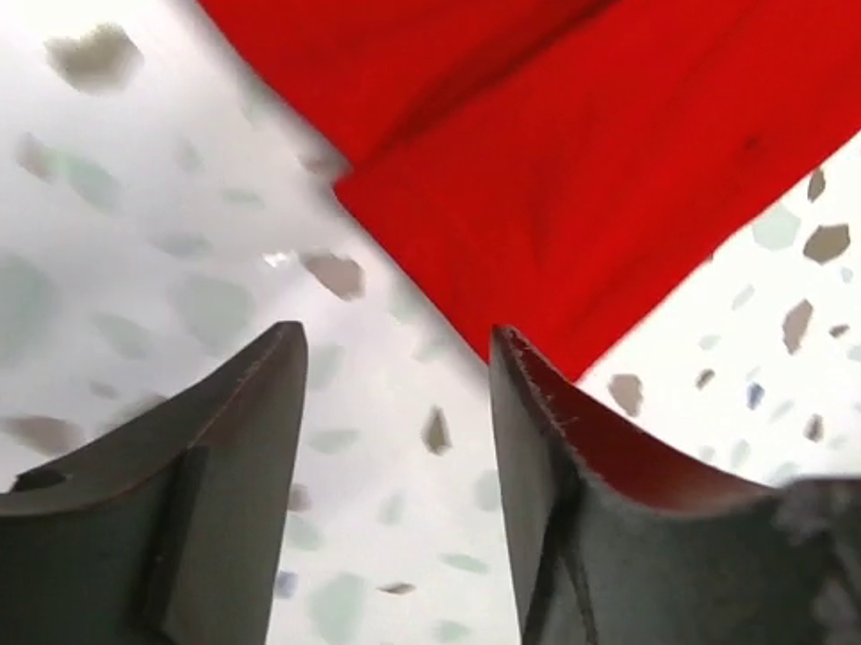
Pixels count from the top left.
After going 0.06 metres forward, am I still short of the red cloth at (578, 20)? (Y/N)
Y
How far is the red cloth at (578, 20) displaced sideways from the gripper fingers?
2.0 inches to the right
